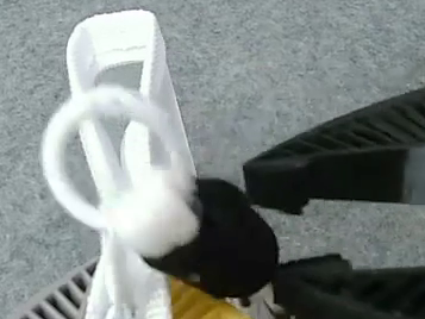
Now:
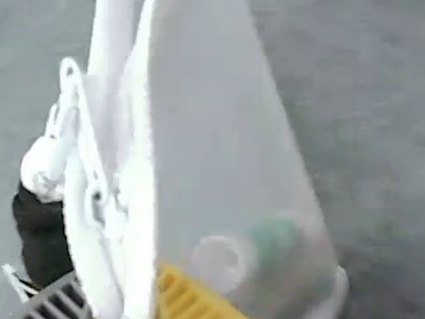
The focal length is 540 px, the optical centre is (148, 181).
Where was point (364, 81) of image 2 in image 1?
hidden
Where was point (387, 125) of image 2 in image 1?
hidden
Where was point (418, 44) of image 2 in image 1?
hidden
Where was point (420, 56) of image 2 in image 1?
hidden
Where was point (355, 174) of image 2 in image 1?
hidden
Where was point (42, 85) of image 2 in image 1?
out of view
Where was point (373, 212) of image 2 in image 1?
hidden
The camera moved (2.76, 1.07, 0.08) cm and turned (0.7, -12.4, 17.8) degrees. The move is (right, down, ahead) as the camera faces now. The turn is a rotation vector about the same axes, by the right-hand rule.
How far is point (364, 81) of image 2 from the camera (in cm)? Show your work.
Same point in image 1: hidden, so can't triangulate
Depth ≈ 35.9 cm
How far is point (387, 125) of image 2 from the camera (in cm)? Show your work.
Same point in image 1: hidden, so can't triangulate
Depth ≈ 33.7 cm
